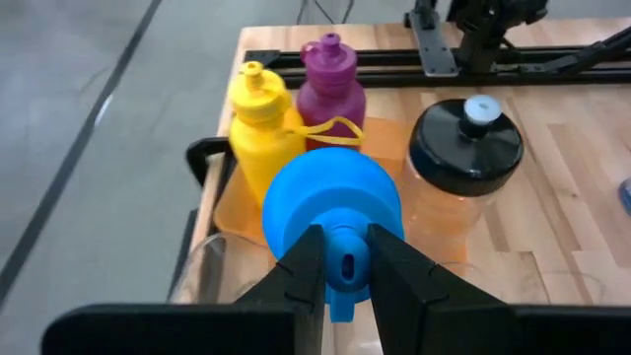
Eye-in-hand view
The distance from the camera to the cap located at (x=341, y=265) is 0.093 meters.
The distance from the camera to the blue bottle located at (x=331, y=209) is 0.110 meters.
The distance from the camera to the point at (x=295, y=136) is 0.290 meters.
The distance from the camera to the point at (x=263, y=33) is 0.618 meters.
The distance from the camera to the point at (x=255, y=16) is 2.187 meters.
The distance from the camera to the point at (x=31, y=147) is 1.582 meters.
